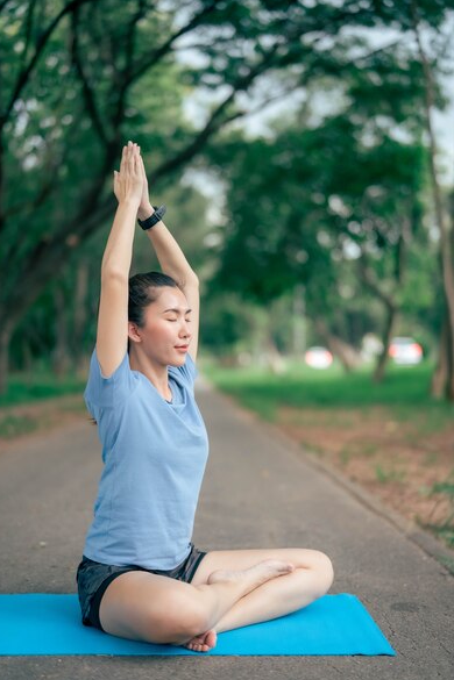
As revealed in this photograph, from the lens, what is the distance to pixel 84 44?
1529 cm

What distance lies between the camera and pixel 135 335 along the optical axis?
12.1ft

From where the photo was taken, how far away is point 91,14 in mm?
14004

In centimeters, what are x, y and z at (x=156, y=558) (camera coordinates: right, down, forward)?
(-31, 97, 360)

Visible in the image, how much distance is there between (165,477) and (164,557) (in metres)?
0.37

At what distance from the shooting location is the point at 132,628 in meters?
3.48

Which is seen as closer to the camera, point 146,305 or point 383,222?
point 146,305

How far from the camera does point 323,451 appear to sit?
444 inches

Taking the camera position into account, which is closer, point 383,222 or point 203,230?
point 383,222

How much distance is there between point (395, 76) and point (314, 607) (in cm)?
1437

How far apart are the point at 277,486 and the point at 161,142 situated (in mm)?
11172

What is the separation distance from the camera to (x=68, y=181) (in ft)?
72.4

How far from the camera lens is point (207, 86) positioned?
15.6 metres

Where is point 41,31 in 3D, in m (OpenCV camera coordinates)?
(-3.09, -5.14, 13.54)

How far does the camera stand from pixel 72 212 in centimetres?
2487

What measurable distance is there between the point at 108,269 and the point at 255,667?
70.8 inches

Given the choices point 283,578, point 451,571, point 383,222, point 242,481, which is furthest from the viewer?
point 383,222

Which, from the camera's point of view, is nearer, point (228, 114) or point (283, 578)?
point (283, 578)

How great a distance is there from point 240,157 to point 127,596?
17866 mm

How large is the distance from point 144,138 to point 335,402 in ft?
28.0

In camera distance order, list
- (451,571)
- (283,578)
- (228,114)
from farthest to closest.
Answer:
(228,114) → (451,571) → (283,578)

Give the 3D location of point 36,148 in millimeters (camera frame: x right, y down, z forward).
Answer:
(-3956, -3992, 16884)

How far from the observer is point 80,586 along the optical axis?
3.68m
